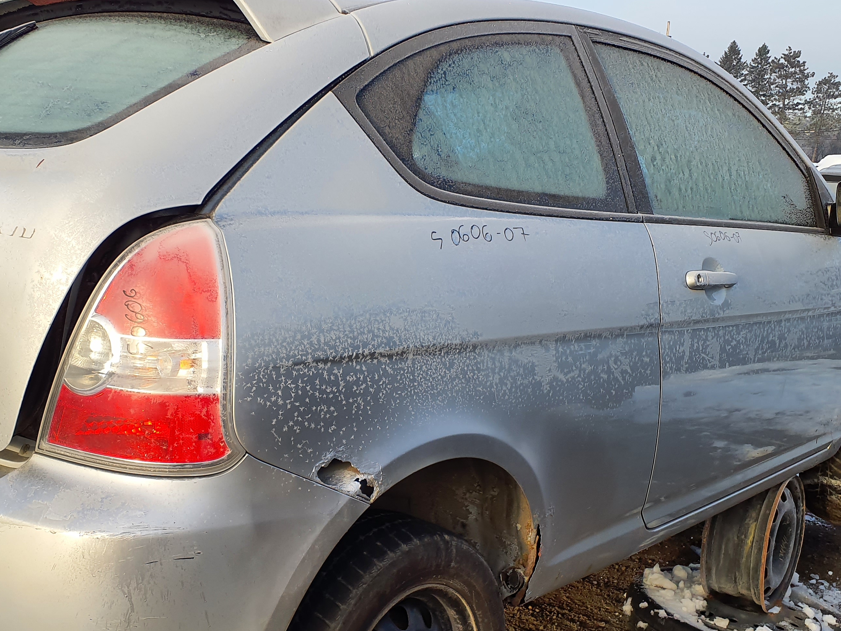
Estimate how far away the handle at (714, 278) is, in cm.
217.9
